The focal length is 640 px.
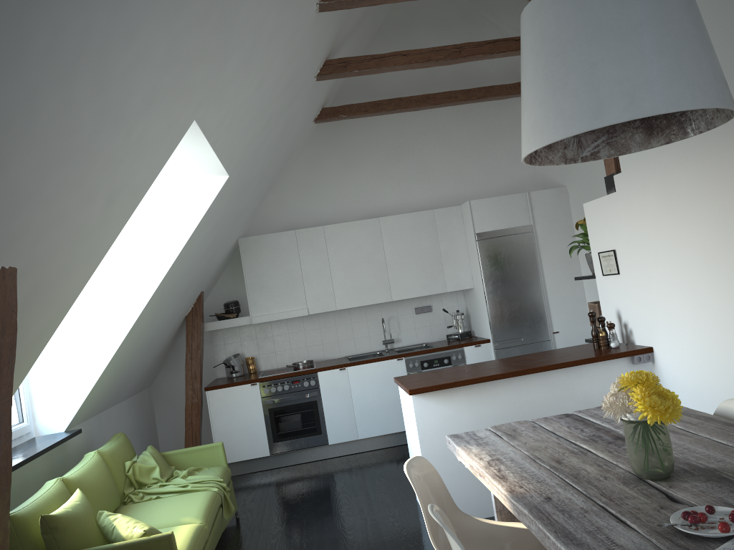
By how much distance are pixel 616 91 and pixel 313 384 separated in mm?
4893

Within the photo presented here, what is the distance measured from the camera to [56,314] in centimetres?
300

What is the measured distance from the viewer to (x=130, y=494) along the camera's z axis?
4297mm

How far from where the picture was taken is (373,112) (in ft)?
22.5

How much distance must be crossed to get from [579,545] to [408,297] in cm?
503

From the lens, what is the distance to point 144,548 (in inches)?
116

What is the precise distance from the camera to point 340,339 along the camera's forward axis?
7.14 m

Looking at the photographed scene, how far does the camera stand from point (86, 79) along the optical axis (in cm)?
204

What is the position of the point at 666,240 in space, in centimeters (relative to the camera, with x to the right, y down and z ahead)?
(184, -21, 392)

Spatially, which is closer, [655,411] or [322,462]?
[655,411]

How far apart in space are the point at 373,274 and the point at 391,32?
288 centimetres

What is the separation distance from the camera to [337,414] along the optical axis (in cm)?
636

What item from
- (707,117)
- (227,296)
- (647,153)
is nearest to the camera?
(707,117)

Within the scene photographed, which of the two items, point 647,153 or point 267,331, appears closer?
point 647,153

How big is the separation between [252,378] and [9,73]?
5.00m

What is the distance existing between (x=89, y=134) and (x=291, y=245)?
442cm

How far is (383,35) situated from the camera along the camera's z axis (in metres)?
7.35

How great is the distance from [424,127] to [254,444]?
3.97 m

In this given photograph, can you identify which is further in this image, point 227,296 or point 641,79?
point 227,296

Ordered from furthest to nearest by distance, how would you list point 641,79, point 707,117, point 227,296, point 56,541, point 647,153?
point 227,296
point 647,153
point 56,541
point 707,117
point 641,79

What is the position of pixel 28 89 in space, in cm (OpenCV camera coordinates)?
(-95, -52, 178)

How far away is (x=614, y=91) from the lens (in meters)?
1.90

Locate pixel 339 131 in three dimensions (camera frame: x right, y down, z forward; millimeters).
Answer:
(-315, -1640, 7255)
